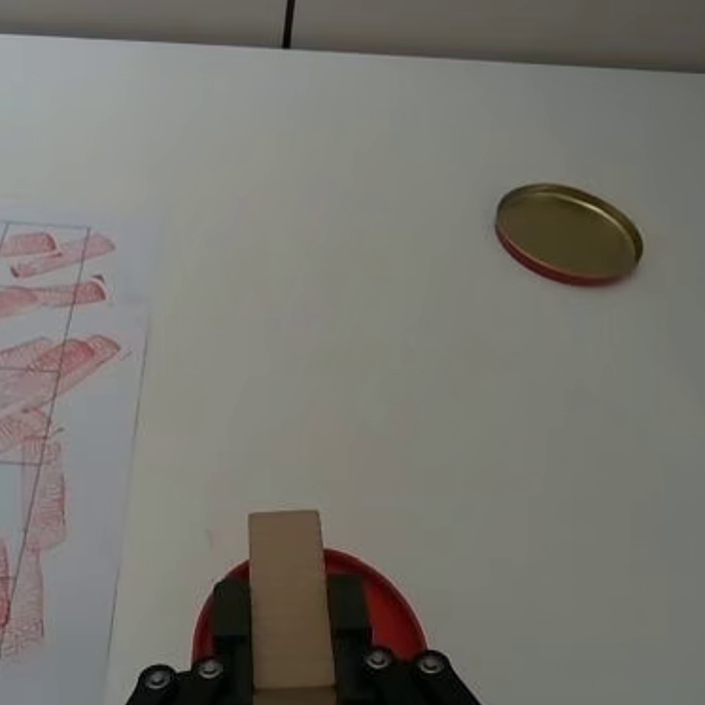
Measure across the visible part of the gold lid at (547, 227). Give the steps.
Physical size ≈ 6.6 cm
Edge pixels: (497, 207), (637, 263)
Apparent size = √((637 − 497)² + (263 − 207)²) = 151 px
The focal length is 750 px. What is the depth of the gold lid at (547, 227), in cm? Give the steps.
Distance from the camera = focal length × physical size ÷ apparent size = 750 × 6.6 ÷ 151 = 32.8 cm
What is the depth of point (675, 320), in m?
0.311
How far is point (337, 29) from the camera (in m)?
0.415
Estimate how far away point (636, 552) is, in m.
0.238
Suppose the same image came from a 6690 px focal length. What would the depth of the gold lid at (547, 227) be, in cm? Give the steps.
Distance from the camera = focal length × physical size ÷ apparent size = 6690 × 6.6 ÷ 151 = 292.4 cm
